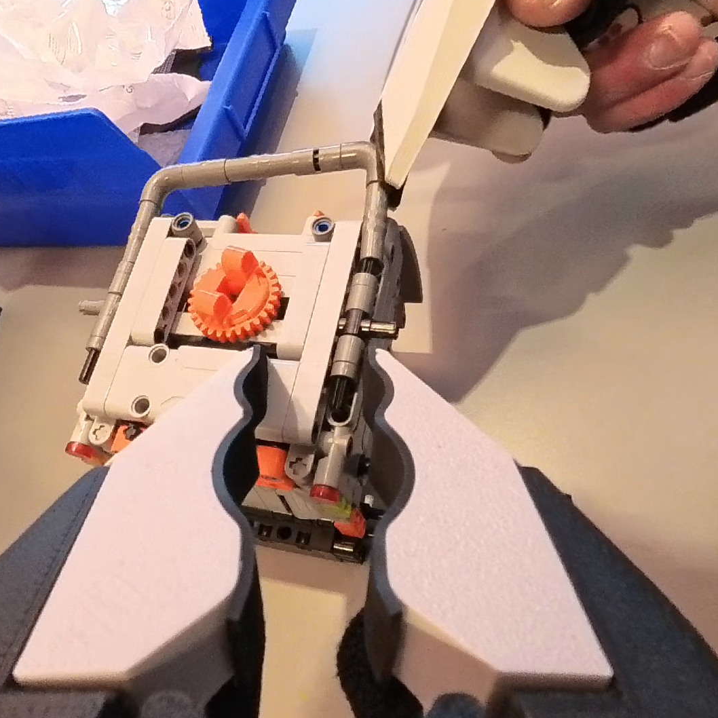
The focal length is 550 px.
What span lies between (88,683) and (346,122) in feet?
1.139

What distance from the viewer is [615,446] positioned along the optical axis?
221 mm

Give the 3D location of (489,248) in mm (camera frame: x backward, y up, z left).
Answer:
(-283, 51, -63)

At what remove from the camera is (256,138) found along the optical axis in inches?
14.45

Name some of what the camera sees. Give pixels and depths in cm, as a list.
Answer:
- grey-and-orange brick-built model (251,326): 15.3 cm
- pale table (583,432): 22.6 cm
- blue bin (61,178): 28.5 cm
- bar (265,167): 18.0 cm

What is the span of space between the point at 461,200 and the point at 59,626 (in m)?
0.279

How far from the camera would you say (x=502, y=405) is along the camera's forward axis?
240mm

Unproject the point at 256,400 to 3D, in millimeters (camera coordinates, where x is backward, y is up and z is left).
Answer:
(-122, -10, 24)

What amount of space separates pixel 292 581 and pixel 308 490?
0.330 ft

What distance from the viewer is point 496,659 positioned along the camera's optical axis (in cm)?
6.2

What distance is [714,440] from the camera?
8.47 inches

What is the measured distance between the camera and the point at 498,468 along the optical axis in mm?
94

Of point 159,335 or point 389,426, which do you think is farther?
point 159,335

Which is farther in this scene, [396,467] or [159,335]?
[159,335]

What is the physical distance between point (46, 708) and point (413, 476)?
0.060 m

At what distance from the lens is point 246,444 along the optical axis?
10.1cm

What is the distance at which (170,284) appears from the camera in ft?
0.551
